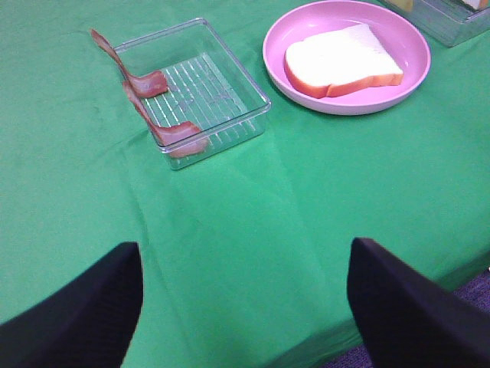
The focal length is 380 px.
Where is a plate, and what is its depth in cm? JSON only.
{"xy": [320, 17], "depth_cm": 55.2}
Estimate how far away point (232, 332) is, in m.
0.33
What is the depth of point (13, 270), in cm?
36.9
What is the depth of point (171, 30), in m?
0.50
